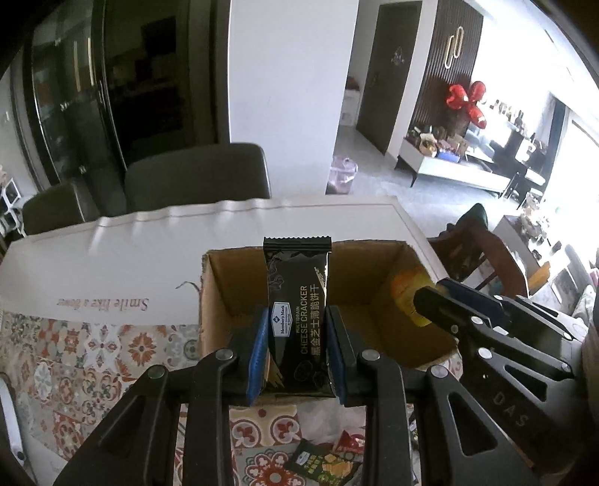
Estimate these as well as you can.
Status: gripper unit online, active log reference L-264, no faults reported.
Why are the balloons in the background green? The balloons in the background are red, not green.
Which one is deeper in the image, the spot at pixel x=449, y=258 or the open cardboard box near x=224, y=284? the spot at pixel x=449, y=258
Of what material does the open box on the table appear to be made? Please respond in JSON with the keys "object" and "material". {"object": "open box", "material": "cardboard"}
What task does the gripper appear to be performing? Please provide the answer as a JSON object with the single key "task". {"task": "moving a packaged snack at a cardboard box"}
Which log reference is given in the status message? The log reference given is L-264.
